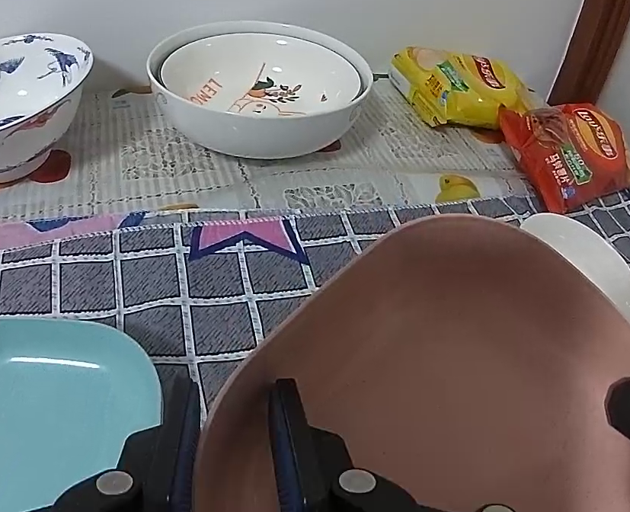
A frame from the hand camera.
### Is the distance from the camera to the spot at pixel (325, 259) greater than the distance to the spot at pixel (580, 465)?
yes

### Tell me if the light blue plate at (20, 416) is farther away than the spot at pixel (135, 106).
no

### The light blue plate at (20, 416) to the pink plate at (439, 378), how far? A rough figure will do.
Around 21 centimetres.

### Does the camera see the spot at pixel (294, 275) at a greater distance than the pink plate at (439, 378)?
yes

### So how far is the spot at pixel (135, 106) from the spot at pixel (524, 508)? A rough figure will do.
Looks like 45 centimetres.

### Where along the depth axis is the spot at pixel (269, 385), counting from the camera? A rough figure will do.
Roughly 12 centimetres from the viewpoint.

